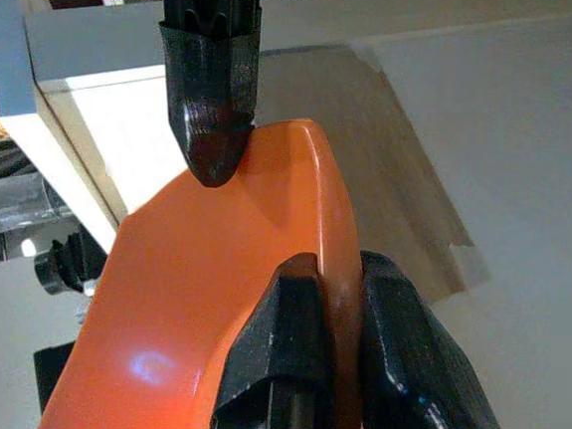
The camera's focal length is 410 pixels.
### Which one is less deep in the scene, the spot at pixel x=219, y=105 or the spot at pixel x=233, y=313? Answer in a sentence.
Pretty sure it's the spot at pixel x=219, y=105.

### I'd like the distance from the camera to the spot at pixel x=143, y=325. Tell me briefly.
Somewhere near 224 millimeters.

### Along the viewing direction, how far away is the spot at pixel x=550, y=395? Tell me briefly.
About 394 millimeters from the camera.

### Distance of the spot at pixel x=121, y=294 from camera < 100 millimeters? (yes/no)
no

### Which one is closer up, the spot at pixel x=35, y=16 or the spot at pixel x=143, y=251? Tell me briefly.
Closer: the spot at pixel x=143, y=251

